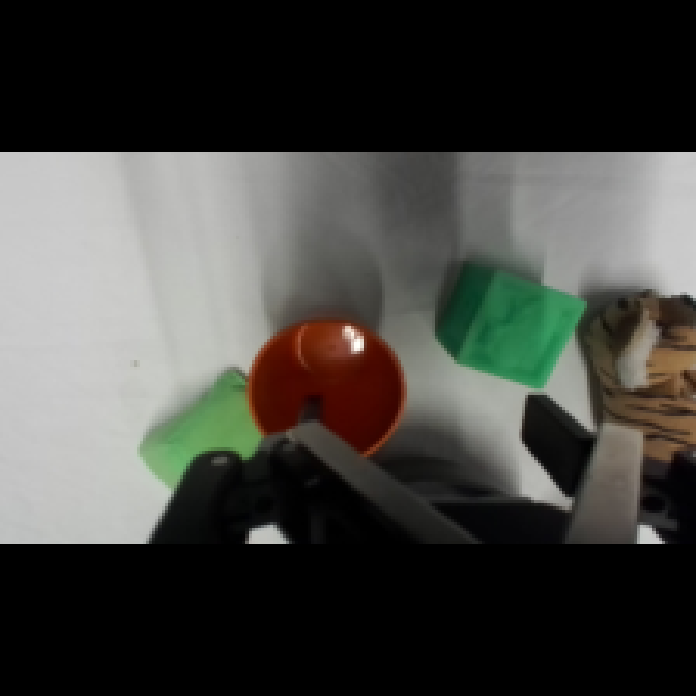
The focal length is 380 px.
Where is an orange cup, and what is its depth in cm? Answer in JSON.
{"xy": [358, 380], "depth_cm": 25.1}
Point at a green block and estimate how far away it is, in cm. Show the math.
Location: (495, 321)
Edges: (492, 374), (524, 280)
Span in the image = √((524 − 492)² + (374 − 280)²) = 99 px
Physical span ≈ 5.5 cm
Distance from the camera = focal length × physical span / span in the image = 380 × 5.5 / 99 = 21.1 cm
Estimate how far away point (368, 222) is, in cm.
23.9
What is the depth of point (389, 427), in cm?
20.0
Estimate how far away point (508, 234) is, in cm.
24.2
